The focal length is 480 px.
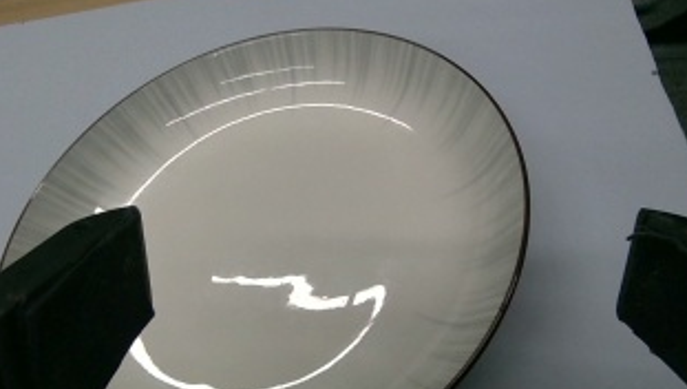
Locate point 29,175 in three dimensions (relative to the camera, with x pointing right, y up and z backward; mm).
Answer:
(-162, 10, -244)

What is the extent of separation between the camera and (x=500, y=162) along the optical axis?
160 mm

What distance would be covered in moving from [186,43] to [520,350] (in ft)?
0.805

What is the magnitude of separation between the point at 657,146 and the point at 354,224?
11.4cm

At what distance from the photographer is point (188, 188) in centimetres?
20.6

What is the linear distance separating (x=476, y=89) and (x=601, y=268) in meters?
0.073

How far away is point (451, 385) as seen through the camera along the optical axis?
0.109 meters

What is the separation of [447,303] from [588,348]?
0.141 ft

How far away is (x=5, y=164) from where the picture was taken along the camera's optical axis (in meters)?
0.255

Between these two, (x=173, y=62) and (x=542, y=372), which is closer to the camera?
(x=542, y=372)

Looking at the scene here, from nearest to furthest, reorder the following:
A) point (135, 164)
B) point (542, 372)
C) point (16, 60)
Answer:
point (542, 372) → point (135, 164) → point (16, 60)

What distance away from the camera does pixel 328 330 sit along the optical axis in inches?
6.08

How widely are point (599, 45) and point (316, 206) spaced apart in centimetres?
14.2

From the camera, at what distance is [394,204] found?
7.01 inches

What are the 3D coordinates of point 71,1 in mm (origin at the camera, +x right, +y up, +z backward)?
(-215, 153, -379)

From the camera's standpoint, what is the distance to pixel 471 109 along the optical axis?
0.571ft

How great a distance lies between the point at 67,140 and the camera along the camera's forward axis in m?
0.255

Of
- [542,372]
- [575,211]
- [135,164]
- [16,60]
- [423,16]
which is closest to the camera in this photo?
[542,372]

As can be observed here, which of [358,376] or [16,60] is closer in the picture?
[358,376]

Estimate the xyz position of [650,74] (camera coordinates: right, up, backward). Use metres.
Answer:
(0.125, 0.049, -0.197)

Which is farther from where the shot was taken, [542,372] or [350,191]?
[350,191]

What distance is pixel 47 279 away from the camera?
64 mm

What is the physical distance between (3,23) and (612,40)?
0.427m
